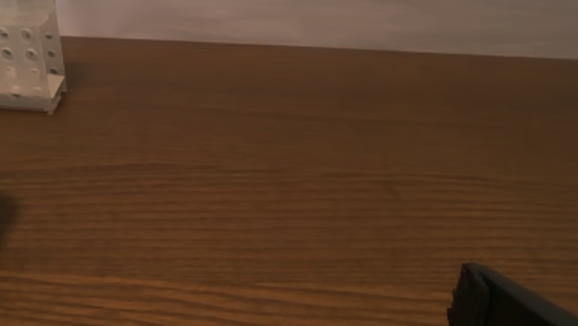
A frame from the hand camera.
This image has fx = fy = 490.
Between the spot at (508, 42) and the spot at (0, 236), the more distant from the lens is the spot at (508, 42).
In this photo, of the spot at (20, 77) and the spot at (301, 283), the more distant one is the spot at (20, 77).
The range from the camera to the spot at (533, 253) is 38 centimeters.
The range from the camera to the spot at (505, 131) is 51 centimeters.
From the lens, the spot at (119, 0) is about 57 centimeters away.
